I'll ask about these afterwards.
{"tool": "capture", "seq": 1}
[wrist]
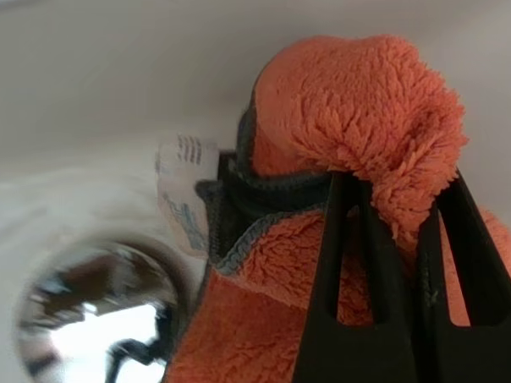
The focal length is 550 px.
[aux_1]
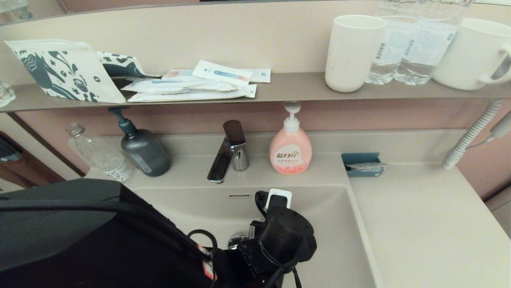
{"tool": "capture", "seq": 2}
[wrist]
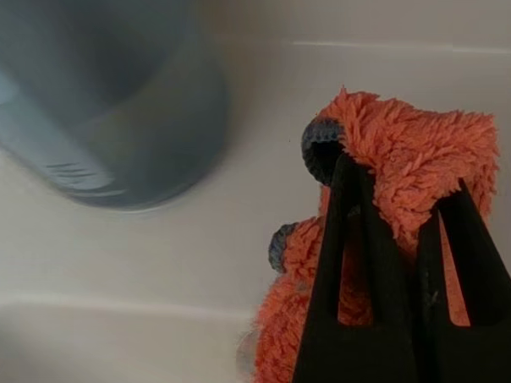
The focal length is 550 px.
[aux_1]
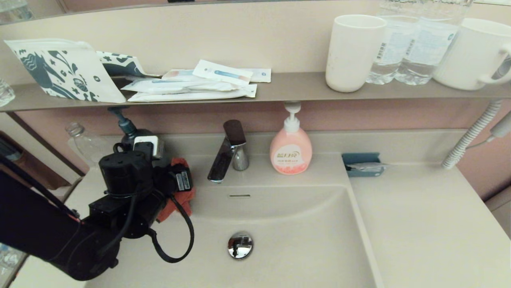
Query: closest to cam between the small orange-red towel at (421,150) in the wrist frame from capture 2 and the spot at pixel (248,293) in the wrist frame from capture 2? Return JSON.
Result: {"answer": "small orange-red towel at (421,150) in the wrist frame from capture 2"}
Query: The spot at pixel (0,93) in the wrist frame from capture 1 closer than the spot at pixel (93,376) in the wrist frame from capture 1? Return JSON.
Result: {"answer": true}
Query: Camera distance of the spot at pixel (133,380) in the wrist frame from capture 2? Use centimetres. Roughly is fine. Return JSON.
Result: {"answer_cm": 25}
